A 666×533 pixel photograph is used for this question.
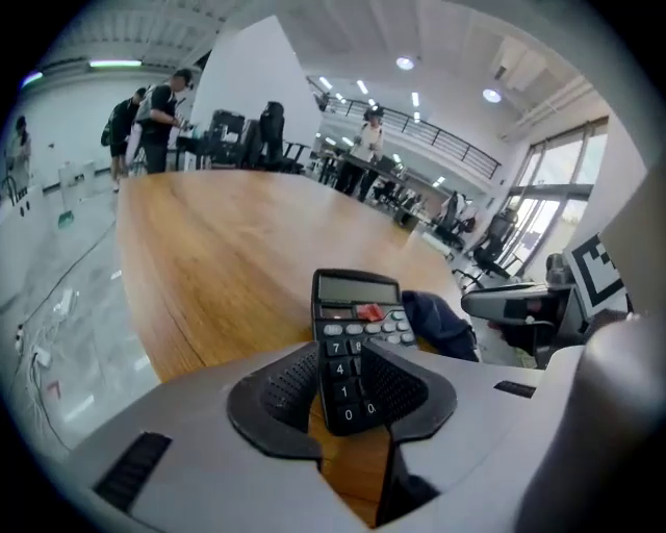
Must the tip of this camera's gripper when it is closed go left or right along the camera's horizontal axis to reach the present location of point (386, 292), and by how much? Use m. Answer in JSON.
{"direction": "right", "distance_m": 0.049}

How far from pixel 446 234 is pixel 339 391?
3.252 m

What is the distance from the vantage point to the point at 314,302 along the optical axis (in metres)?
0.144

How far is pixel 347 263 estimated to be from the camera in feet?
0.942

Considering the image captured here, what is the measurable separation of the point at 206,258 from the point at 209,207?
179 millimetres

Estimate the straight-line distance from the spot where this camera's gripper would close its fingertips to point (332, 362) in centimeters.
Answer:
3.0

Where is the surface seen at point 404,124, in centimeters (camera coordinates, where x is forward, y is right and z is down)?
(405.6, 226.8, -477.9)

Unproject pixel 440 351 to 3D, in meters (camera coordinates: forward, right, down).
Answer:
(0.185, 0.147, 0.124)

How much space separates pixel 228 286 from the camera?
0.505 ft

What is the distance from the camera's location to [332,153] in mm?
2800

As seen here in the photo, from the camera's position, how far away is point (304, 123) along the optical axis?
11.732 feet

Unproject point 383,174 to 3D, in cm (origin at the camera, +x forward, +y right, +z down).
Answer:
(140.4, 45.5, -89.7)

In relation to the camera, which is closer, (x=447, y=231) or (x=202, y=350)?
(x=202, y=350)

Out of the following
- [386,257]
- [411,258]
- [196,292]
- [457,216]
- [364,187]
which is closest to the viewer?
[196,292]

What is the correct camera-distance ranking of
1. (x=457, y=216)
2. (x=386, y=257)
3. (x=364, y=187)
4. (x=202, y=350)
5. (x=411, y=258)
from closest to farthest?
(x=202, y=350), (x=386, y=257), (x=411, y=258), (x=364, y=187), (x=457, y=216)

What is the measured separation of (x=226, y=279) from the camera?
160 millimetres

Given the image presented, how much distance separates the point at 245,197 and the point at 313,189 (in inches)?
16.65

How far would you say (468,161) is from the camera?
3.770 m

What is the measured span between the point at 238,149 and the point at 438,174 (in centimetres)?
583.9

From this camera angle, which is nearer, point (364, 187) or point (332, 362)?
point (332, 362)

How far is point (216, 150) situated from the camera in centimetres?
103.6

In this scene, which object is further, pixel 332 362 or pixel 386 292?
pixel 386 292

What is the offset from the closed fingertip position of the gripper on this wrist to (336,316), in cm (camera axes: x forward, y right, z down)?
(3.2, -0.9, -0.5)

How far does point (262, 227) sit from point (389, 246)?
0.349 m

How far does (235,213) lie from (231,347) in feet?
0.900

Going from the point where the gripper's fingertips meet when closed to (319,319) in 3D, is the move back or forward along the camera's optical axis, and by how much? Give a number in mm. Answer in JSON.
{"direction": "forward", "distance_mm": 26}

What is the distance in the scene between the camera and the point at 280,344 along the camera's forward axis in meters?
0.130
